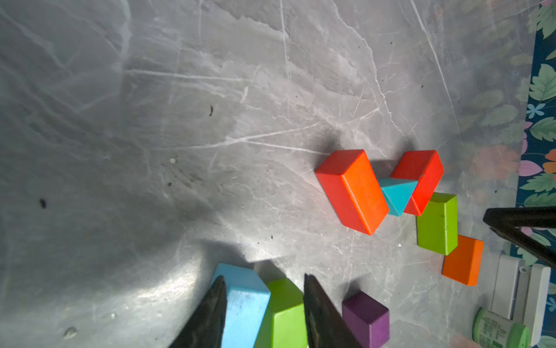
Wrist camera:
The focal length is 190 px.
Tell the distance of the fingers tips to the small red block seen at x=346, y=177.
A) 8 centimetres
B) 5 centimetres
A) 8 centimetres

What vertical offset, in the gripper frame, lies between the light blue block seen at x=248, y=293 and the gripper's approach axis?
down 1 centimetre

Please say if the light blue block seen at x=248, y=293 is on the left or right of the tool.
A) right
B) left
B) left

